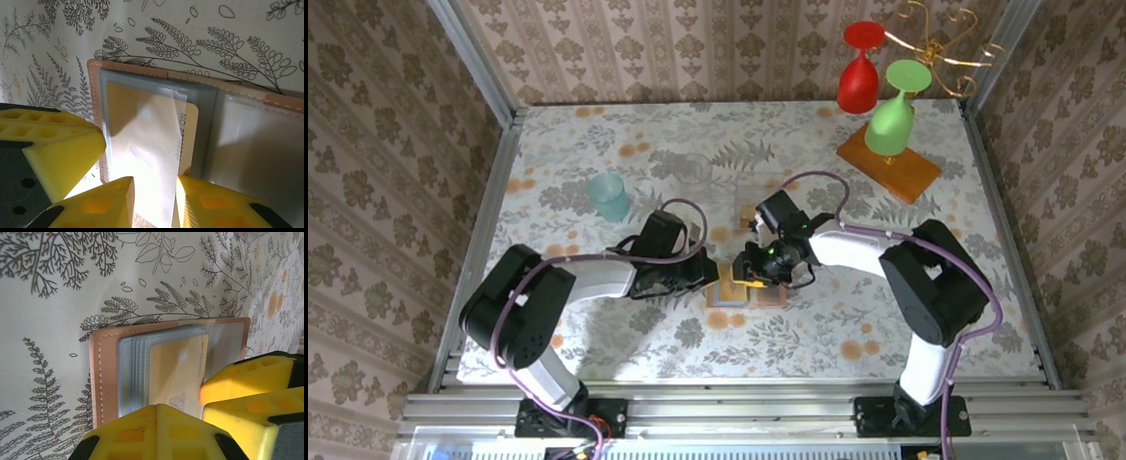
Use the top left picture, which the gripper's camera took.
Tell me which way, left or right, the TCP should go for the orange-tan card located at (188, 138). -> Pretty sure it's right.
